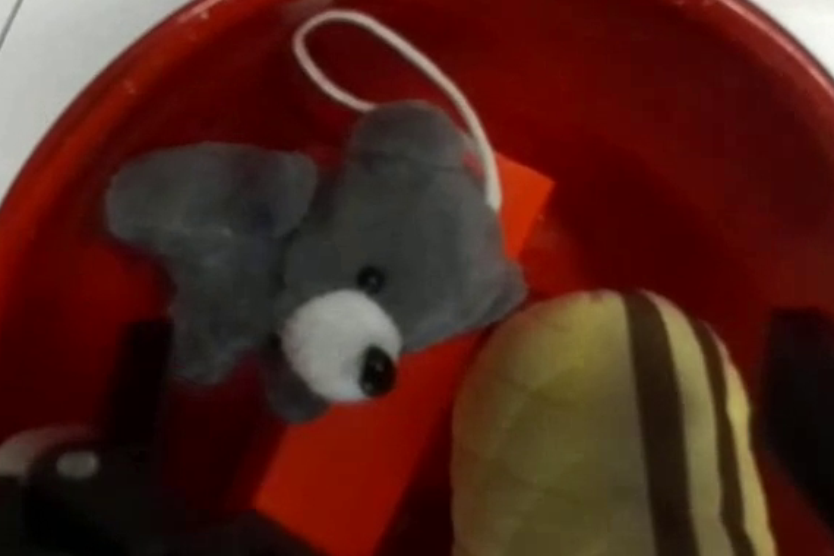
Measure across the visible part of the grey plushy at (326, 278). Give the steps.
True span ≈ 4.1 cm
Endpoints: (274, 151), (374, 395)
Span in the image = √((374 - 274)² + (395 - 151)²) = 264 px
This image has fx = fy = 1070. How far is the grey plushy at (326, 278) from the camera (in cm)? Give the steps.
Distance = focal length · true span / span in the image = 1070 · 4.1 / 264 = 16.6 cm
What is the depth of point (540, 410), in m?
0.18
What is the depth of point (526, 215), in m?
0.20
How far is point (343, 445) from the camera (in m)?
0.20
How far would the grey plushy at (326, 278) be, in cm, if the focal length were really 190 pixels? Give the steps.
Distance = focal length · true span / span in the image = 190 · 4.1 / 264 = 3.0 cm
